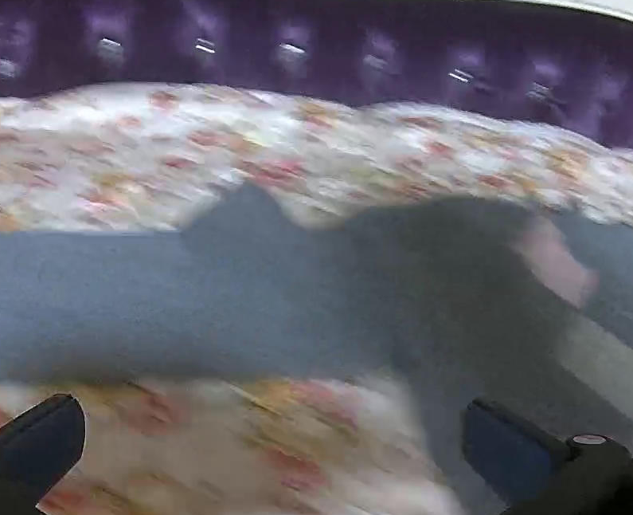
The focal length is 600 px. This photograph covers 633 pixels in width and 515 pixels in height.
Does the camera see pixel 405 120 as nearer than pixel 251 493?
No

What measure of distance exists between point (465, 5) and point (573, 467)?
2.023 ft

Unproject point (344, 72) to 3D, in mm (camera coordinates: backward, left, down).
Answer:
(-622, -32, -199)

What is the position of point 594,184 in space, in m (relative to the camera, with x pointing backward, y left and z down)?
(-0.521, -0.265, -0.069)

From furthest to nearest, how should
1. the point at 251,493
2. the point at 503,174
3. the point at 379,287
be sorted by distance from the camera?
the point at 503,174 > the point at 379,287 > the point at 251,493

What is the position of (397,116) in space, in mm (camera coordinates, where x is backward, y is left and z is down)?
(-589, -83, -142)

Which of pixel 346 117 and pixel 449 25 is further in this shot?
pixel 449 25

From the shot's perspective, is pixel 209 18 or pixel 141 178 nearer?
pixel 141 178

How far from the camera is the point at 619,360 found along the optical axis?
0.948 ft

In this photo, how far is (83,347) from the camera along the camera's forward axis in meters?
0.25

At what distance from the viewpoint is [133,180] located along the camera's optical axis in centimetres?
39.0

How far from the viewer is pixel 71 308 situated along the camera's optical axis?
267 mm

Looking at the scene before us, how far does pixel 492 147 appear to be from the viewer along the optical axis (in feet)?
1.79

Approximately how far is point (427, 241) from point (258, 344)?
0.440 feet

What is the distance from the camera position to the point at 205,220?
0.33 m

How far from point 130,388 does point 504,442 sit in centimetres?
17.1

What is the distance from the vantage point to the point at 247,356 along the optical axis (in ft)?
0.85

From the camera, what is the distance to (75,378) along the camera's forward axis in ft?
0.77

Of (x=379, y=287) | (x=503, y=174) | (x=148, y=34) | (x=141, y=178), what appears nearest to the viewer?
(x=379, y=287)

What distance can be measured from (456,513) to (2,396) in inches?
7.44

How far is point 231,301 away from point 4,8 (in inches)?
16.81

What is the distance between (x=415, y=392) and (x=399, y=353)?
0.075 ft

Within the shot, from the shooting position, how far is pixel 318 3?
0.60 meters
